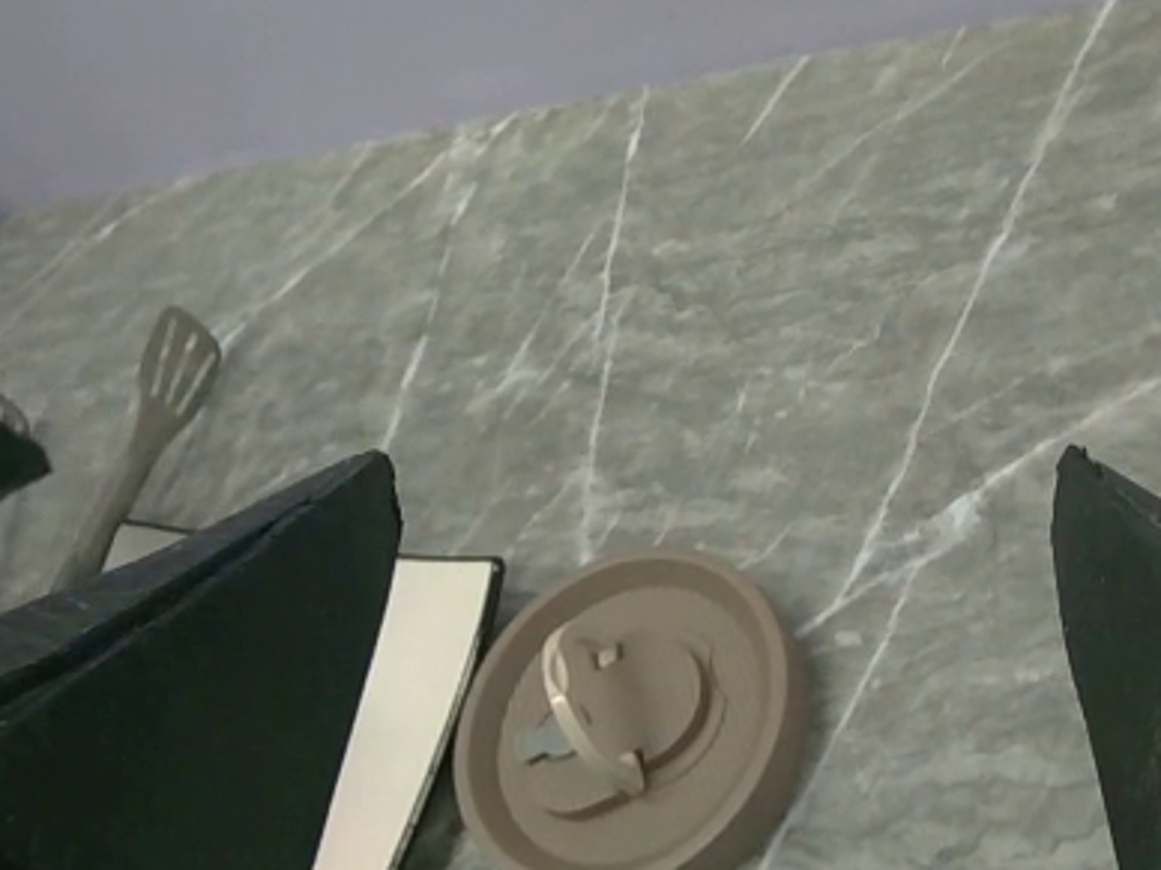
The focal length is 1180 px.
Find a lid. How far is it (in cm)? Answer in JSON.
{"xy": [632, 722], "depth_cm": 36.3}
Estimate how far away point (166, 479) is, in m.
0.566
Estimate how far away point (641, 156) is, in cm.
58.9
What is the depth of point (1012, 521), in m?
0.378
